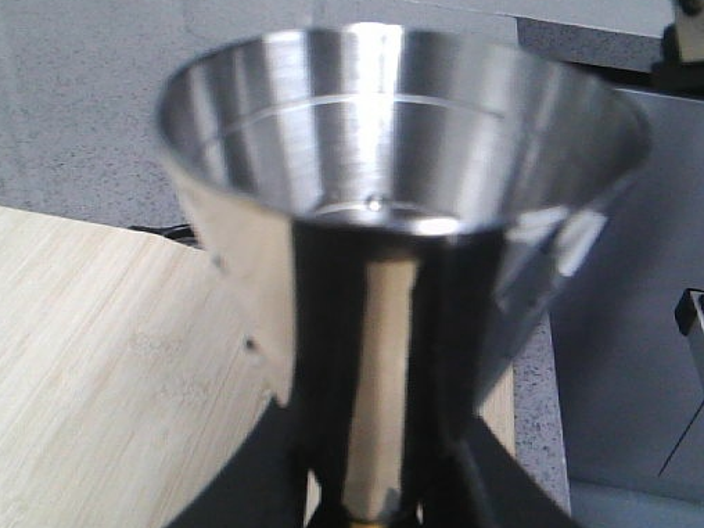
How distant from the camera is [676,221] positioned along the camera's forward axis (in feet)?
2.620

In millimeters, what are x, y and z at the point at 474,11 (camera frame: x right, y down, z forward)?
(130, -267, 714)

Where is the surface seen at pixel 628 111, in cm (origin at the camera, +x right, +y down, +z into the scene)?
(3.6, -2.0, 8.8)

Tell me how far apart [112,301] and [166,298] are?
0.075ft

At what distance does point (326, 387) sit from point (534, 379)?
0.271 metres

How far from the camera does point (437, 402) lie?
73mm

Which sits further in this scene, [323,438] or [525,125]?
[525,125]

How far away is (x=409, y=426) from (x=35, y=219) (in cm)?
31.8

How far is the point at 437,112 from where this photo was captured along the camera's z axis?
0.111m

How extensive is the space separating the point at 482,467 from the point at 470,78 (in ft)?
0.195

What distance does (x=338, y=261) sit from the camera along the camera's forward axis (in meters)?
0.057

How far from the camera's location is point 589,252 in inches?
33.70

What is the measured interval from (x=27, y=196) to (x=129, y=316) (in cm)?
13.7

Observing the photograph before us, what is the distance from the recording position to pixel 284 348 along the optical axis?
2.77 inches

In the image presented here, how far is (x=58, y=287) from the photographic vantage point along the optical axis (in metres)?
0.311

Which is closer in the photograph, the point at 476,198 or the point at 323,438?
the point at 323,438

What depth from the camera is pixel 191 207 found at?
6.9 centimetres

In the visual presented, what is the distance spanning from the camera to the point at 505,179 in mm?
107

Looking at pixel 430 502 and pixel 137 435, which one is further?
pixel 137 435

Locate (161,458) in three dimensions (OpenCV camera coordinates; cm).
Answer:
(-6.8, 6.9, 25.0)

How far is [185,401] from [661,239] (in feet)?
2.319

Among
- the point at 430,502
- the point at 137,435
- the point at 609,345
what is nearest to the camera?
the point at 430,502

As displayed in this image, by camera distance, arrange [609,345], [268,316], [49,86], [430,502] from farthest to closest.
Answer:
[609,345], [49,86], [430,502], [268,316]
